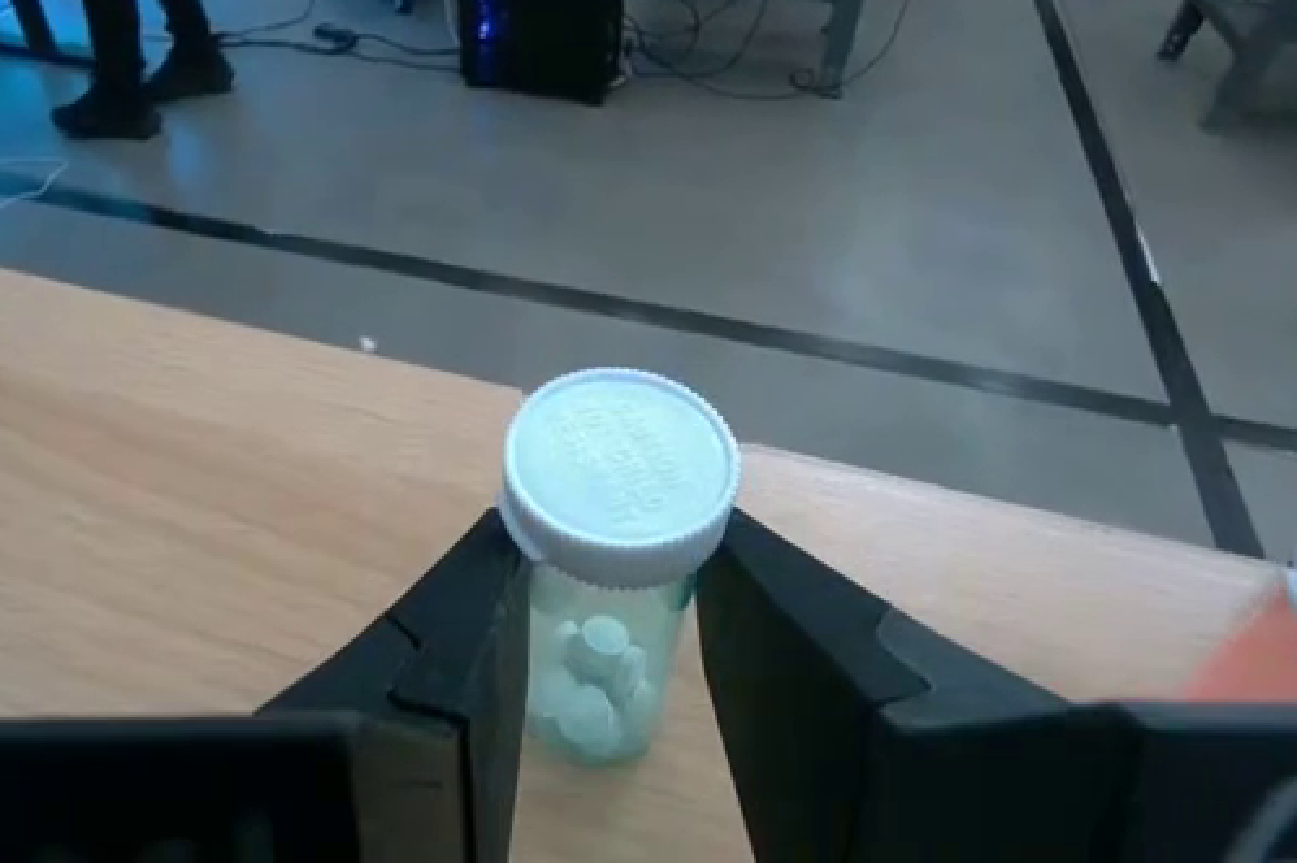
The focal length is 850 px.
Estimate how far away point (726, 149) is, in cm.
238.0
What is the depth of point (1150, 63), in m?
2.911
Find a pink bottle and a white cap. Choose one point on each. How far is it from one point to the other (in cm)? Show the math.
Pink bottle: pixel (1282, 664), depth ~ 9.2 cm
White cap: pixel (622, 461), depth ~ 9.2 cm
Offset across the image ~ 7.7 cm
Depth offset = 9.2 - 9.2 = 0.0 cm
Distance = sqrt(offset across the image**2 + depth offset**2) = sqrt(7.7**2 + 0.0**2) = 7.7 cm
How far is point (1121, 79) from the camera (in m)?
2.813
